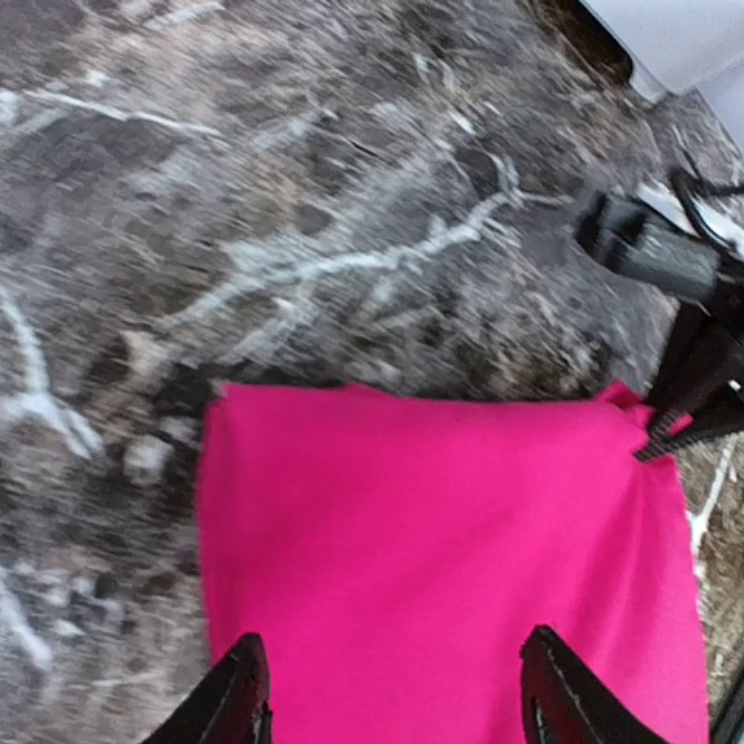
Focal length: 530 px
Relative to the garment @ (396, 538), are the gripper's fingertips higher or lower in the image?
lower

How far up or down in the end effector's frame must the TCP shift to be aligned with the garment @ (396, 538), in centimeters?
down 2.7

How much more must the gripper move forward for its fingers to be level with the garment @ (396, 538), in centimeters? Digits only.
6.5

